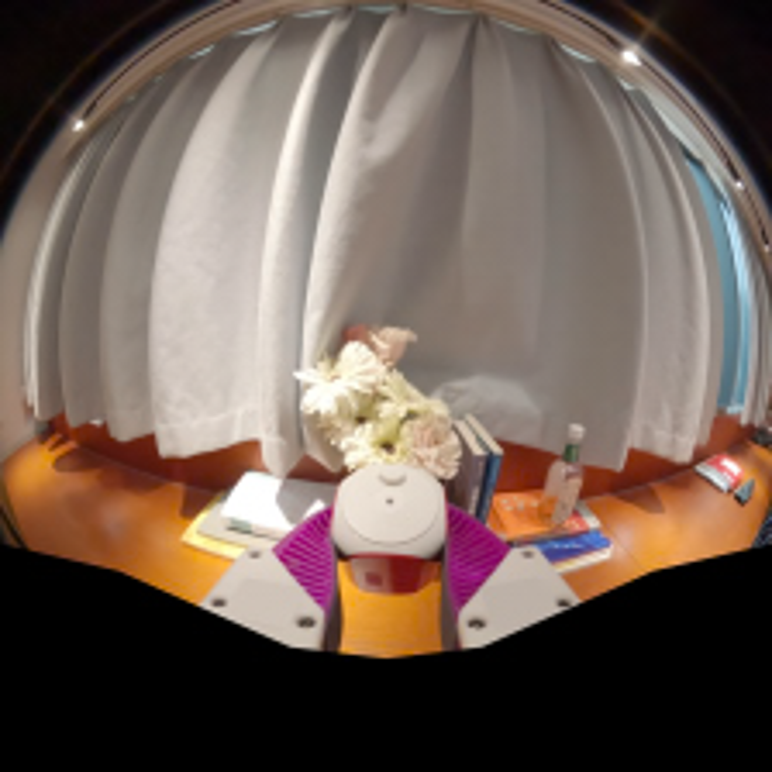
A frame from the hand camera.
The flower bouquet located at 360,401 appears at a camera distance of 380 millimetres.
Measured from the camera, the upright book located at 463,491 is 442 millimetres away.
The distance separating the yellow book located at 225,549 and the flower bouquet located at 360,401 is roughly 388 millimetres.
